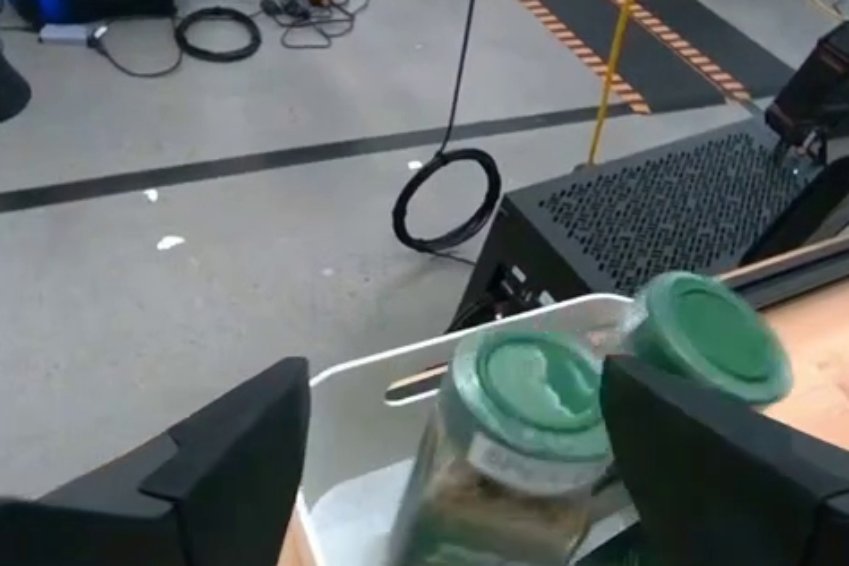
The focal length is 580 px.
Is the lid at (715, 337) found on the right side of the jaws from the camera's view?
yes

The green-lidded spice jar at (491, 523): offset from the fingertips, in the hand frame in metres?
0.014 right, 0.050 down, 0.020 forward

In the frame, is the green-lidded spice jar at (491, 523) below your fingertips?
yes

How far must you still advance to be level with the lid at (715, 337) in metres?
0.042

